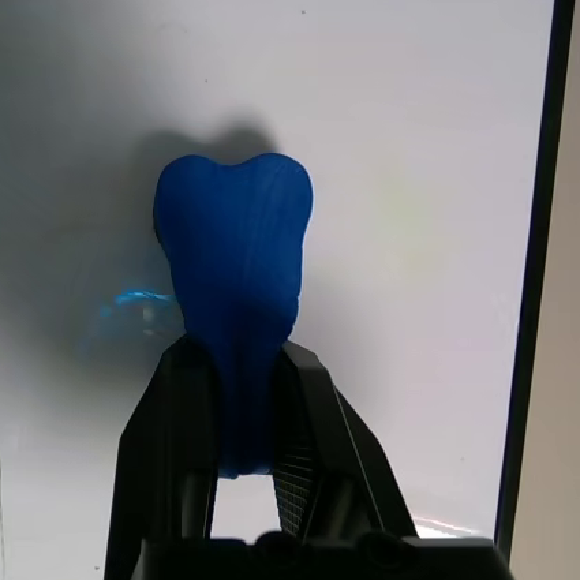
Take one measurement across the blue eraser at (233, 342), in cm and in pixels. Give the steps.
Actual size: about 6.9 cm
Opposite edges: (233, 165), (233, 476)
Size in the image = 476 - 165 = 311 px
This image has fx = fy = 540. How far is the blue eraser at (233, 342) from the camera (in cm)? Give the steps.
Depth = focal length * actual size / size in the image = 540 * 6.9 / 311 = 12.0 cm
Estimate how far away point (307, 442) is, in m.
0.09
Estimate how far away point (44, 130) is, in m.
0.13
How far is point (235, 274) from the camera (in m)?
0.12
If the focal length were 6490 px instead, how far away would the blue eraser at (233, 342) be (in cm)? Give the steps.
Depth = focal length * actual size / size in the image = 6490 * 6.9 / 311 = 144.0 cm
